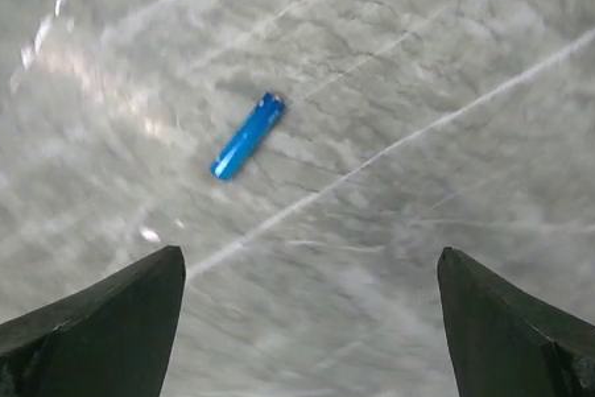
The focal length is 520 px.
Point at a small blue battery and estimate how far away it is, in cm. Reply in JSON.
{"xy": [271, 107], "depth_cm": 22.2}
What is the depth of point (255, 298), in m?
0.251
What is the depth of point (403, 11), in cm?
21.8
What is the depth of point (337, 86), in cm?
22.6
